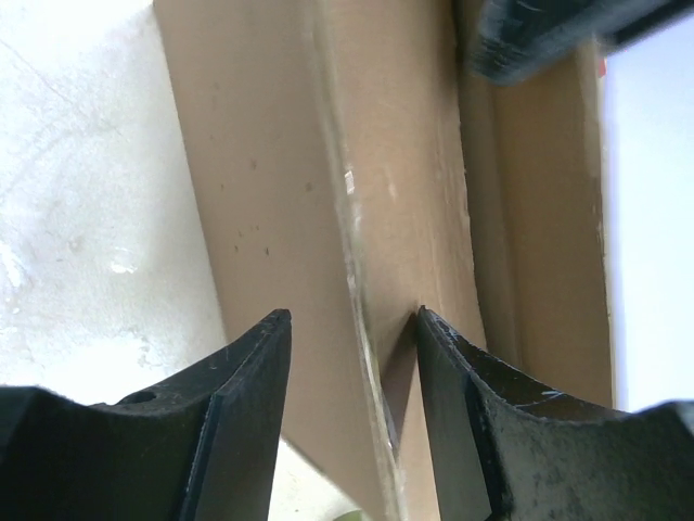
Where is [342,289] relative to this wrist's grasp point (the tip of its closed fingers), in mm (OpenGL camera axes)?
(-3, 11, 9)

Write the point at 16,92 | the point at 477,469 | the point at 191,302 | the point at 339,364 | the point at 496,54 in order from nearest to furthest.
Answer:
the point at 477,469 < the point at 496,54 < the point at 339,364 < the point at 16,92 < the point at 191,302

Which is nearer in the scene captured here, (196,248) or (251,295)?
(251,295)

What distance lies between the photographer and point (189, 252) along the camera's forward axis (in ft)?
0.901

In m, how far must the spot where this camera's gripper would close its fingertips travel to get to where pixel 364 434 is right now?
0.041

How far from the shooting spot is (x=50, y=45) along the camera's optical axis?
0.747ft

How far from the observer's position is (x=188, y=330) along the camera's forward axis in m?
0.276

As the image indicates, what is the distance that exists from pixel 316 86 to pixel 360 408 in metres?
0.106

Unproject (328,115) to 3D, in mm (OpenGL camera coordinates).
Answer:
(-8, 45, -126)

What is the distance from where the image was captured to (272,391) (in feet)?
0.382

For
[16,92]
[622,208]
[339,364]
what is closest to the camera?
[339,364]

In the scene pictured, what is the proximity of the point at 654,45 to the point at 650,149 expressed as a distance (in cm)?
15.6

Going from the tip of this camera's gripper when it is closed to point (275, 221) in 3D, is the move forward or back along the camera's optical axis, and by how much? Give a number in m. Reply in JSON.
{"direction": "forward", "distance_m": 0.023}

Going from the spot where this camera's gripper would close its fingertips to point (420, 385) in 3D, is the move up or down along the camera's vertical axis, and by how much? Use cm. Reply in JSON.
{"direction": "down", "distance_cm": 2.3}

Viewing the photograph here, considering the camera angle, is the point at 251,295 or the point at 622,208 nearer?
the point at 251,295

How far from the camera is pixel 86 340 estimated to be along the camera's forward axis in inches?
9.52

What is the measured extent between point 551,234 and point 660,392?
0.472m

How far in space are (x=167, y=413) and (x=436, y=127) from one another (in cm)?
12.1

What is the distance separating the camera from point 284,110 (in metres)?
0.146

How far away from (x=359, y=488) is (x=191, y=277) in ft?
0.568

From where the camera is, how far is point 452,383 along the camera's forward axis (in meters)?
0.092

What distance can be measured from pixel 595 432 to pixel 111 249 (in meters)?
0.267

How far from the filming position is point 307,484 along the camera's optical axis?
1.093 ft

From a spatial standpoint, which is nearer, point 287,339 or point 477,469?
point 477,469

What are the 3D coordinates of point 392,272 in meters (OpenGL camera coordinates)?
(0.012, -0.002, -0.138)

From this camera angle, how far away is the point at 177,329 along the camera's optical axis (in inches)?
10.68

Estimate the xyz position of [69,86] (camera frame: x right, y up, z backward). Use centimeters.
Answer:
(-15.8, 10.0, -23.3)
